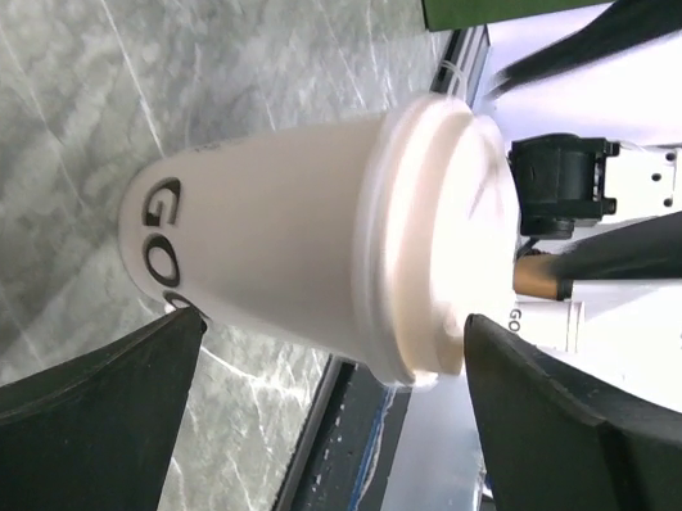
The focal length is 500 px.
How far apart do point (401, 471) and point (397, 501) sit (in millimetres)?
25

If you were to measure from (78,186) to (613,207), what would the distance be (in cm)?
37.9

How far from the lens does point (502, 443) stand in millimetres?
109

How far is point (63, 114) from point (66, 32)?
1.04 inches

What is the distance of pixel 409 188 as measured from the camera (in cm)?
12.1

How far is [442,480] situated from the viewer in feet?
1.87

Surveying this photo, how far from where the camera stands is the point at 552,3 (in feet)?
1.30

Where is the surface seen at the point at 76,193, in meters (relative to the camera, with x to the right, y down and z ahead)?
(-0.088, -0.021, 0.168)

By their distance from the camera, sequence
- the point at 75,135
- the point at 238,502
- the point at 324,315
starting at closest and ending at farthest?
the point at 324,315, the point at 75,135, the point at 238,502

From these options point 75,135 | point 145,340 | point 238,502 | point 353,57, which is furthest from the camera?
point 353,57

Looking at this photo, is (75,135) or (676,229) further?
(75,135)

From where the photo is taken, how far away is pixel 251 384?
0.26 meters

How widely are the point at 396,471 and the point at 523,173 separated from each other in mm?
279

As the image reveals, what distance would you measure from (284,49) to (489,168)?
0.534ft

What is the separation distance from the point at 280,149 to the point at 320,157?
0.02 m

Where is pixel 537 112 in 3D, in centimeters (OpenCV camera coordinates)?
(28.8, -21.0, 73.2)

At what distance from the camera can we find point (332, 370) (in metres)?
0.33

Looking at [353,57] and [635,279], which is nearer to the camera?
[635,279]

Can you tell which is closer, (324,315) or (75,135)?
(324,315)

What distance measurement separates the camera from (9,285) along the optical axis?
0.492 feet

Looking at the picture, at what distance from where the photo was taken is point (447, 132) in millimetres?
130

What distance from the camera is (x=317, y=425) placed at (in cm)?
32.8

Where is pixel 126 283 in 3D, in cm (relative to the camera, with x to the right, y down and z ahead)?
(-7.9, 1.0, 18.7)
